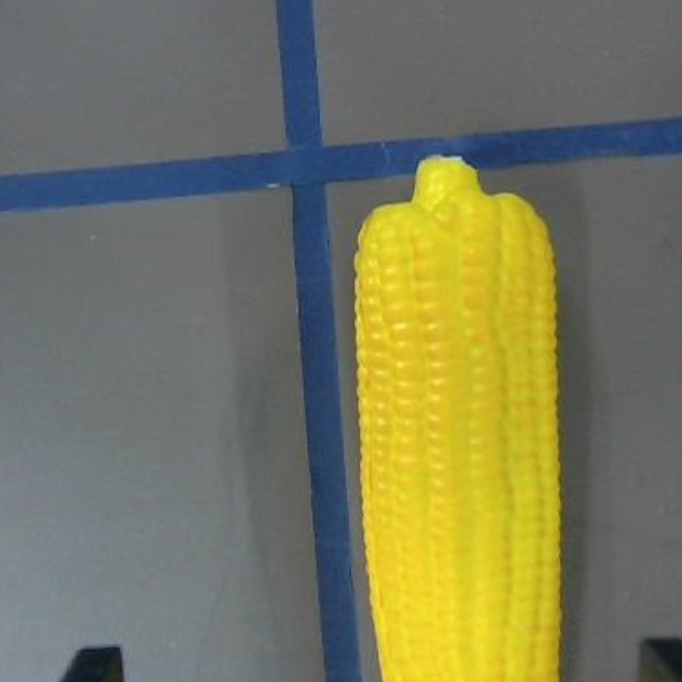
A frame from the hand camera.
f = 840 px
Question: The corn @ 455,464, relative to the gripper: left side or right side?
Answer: The corn @ 455,464 lies to the gripper's right.

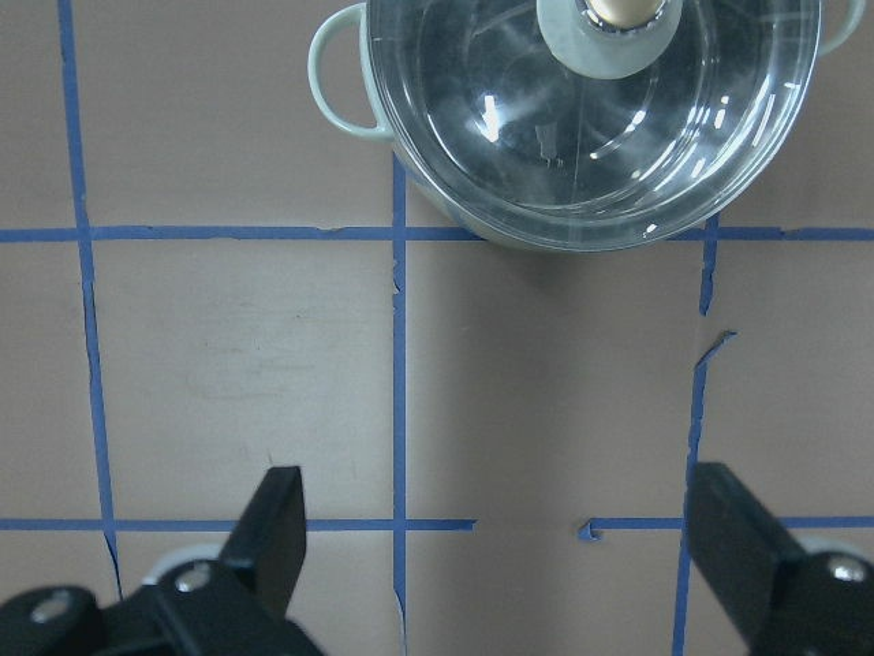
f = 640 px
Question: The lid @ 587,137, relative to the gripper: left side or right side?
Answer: The lid @ 587,137 lies to the gripper's right.

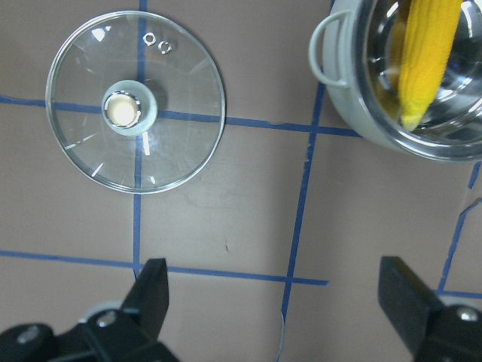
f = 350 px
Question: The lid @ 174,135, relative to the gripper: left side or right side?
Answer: The lid @ 174,135 lies to the gripper's left.

